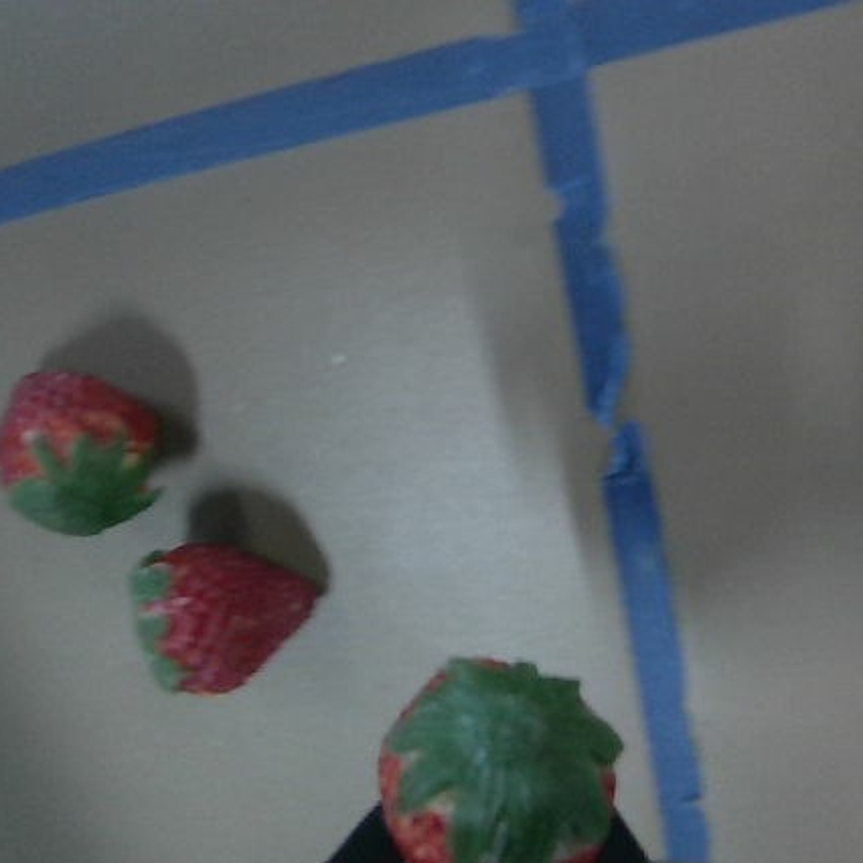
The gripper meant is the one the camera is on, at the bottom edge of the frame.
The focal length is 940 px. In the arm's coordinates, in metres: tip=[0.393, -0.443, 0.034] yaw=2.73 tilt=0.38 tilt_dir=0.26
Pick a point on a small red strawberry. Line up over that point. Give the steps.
Small red strawberry: pixel (217, 608)
Going straight down, the gripper lands at: (487, 827)
Gap right in the image ≈ -0.059 m
Gap up in the image ≈ 0.025 m
Image right, in the arm's axes = (cos(yaw), sin(yaw)) = (cos(2.73), sin(2.73)) = (-0.916, 0.400)
Image up, in the arm's axes = (-sin(yaw), cos(yaw)) = (-0.400, -0.916)
Move = gap right × image right + gap up × image up = -0.059 × (-0.916, 0.400) + 0.025 × (-0.400, -0.916) = (0.044, -0.046) m
Target = tip + move = (0.393, -0.443) + (0.044, -0.046) = (0.437, -0.489) m
Length of the move = √(0.044² + (-0.046)²) = 0.064 m
Lined up to begin with (within 0.02 m)? 0.064 ≥ 0.02, so no
